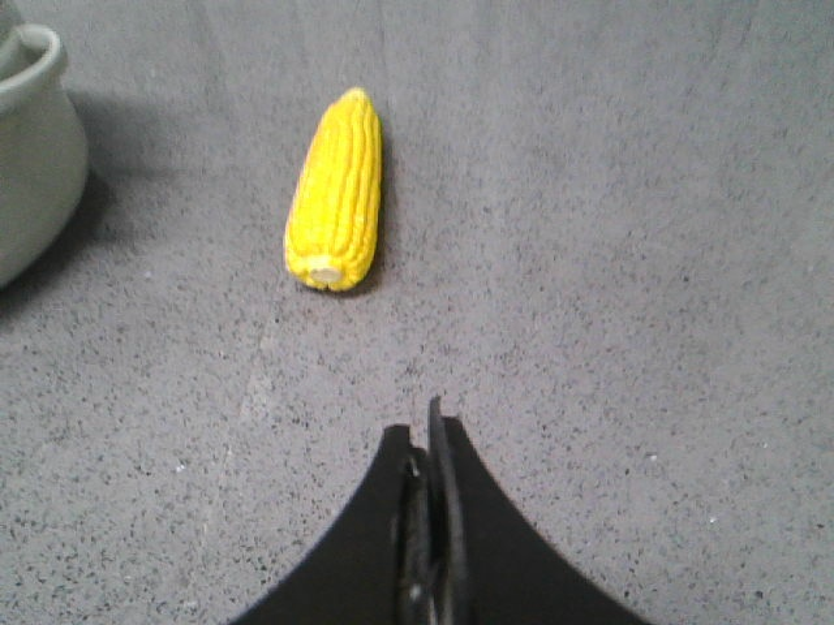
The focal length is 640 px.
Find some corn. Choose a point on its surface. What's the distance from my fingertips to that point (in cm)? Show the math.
Where the fingertips would meet: pixel (429, 473), depth: about 11.7 cm
Corn: pixel (334, 214), depth: about 35.0 cm
Ahead = object depth - fingertip depth = 35.0 - 11.7 = 23.3 cm
Right of the fingertips: about -4.6 cm
Down from the fingertips: about -7.7 cm
Straight-line distance = sqrt(ahead^2 + right^2 + down^2) = sqrt(23.3^2 + (-4.6)^2 + (-7.7)^2) = 25.0 cm
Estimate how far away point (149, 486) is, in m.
0.298
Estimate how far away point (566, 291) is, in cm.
37.0
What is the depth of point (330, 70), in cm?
53.7
